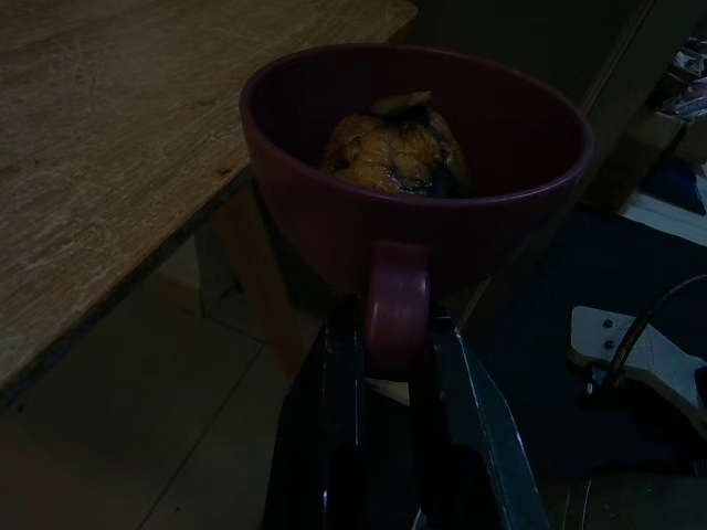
Operator: Which is nearer to the camera, would you say: the spot at pixel (75, 106) or the cup @ (331, 226)?
Robot: the cup @ (331, 226)
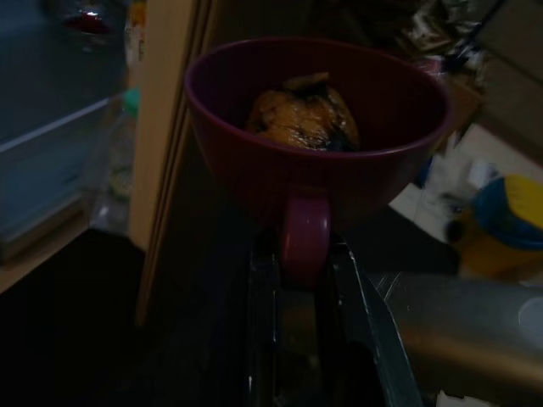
Operator: Which is nearer to the camera, would you say: the spot at pixel (418, 227) or the muffin @ (301, 113)?
Robot: the muffin @ (301, 113)
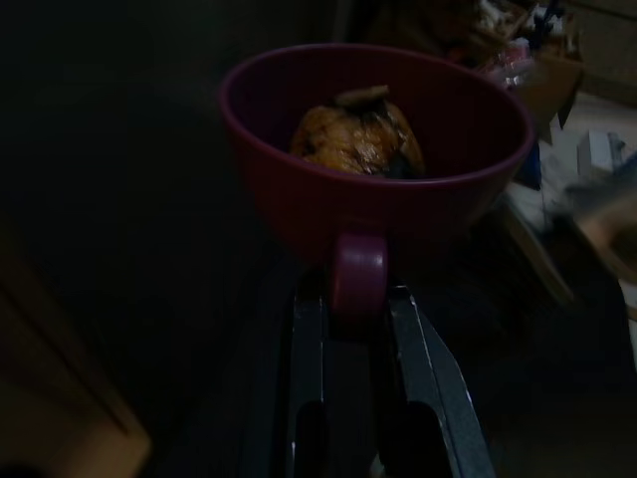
Operator: Which is nearer to the camera, would you say: the bowl @ (300, 190) or the spot at pixel (360, 83)?
Robot: the bowl @ (300, 190)
